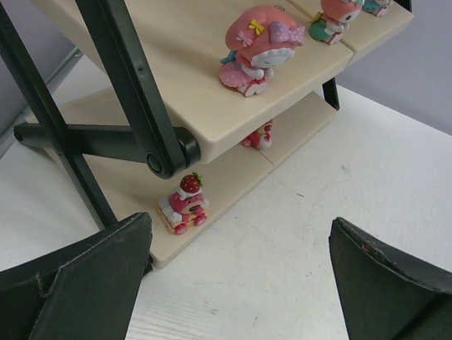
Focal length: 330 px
Which of the pink toy near (x=263, y=37) or the strawberry-topped toy near (x=180, y=210) does not have the other one to its left, from the camera's view?
The strawberry-topped toy
If I nudge the pink toy near (x=263, y=37) away from the strawberry-topped toy near (x=180, y=210), which way does it travel in the photo, left or right?
Right
Rebuilding this photo as paper cutout layers, should the strawberry-topped toy near (x=180, y=210) be placed behind the pink toy near (x=263, y=37)?
Yes
Which of the pink toy near (x=263, y=37) or the strawberry-topped toy near (x=180, y=210) could the wrist camera touch with a longer straight move?
The strawberry-topped toy
Using top-left origin pixel coordinates, which of the pink toy near (x=263, y=37) or the strawberry-topped toy near (x=180, y=210) has the minimum vertical coordinate?
The pink toy
